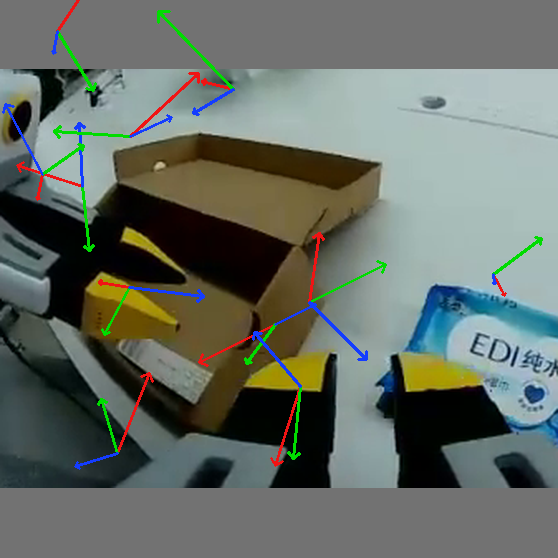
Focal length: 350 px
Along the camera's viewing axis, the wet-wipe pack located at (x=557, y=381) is 0.182 m out.
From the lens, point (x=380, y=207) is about 0.369 m away.
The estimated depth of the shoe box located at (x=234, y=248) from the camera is 0.329 m.
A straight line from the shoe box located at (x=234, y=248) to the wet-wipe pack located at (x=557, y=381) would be 0.293 m long.
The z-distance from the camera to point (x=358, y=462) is 0.240 m.
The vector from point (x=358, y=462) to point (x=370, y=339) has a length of 0.108 m.
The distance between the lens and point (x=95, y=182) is 0.635 m.
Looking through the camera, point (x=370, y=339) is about 0.292 m away.
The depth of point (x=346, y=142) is 0.455 m.
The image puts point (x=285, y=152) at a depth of 0.412 m.
